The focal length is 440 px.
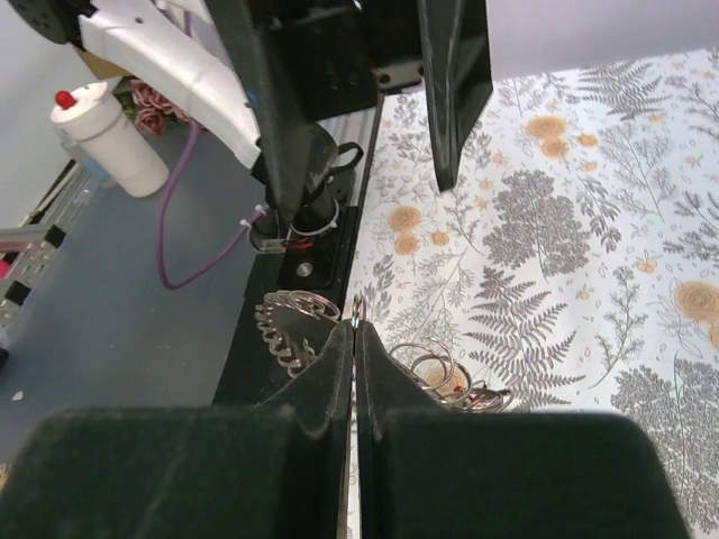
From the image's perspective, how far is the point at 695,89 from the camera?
0.530 m

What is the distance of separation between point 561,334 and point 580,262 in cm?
8.4

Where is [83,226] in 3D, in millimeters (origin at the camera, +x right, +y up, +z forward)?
(-457, 80, 723)

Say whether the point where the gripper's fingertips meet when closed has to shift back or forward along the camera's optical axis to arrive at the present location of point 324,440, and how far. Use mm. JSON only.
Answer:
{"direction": "back", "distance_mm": 106}

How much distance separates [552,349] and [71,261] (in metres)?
0.689

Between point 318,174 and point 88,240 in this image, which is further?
point 88,240

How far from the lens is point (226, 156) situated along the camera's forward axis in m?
0.720

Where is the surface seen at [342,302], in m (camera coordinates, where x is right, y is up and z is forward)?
(-0.020, -0.031, 0.492)

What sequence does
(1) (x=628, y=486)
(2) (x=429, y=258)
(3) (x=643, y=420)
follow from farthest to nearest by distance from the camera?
(2) (x=429, y=258) → (3) (x=643, y=420) → (1) (x=628, y=486)

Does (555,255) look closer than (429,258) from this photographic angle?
Yes

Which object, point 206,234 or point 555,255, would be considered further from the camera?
point 206,234

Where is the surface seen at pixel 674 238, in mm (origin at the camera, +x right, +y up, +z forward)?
(308, 35, 427)

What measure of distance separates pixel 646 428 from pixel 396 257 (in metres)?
0.283

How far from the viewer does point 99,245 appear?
0.682 metres

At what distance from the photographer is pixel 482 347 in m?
0.418

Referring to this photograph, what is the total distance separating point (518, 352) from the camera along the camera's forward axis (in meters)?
0.407

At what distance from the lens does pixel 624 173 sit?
1.600ft

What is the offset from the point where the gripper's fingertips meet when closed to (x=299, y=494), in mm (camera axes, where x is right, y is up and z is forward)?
(-5, -4, -104)

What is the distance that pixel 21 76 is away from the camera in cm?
210.6

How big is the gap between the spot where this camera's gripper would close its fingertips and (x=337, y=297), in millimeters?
348

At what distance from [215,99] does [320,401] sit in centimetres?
41.2

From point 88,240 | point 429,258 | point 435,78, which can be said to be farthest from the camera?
point 88,240

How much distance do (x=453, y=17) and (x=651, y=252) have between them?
0.375m

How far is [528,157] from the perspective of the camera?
1.771ft

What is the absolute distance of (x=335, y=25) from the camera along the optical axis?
197 mm

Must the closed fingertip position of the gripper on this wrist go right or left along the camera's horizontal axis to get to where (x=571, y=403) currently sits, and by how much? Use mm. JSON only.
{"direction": "right", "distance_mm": 179}

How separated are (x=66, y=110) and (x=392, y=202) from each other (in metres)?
0.471
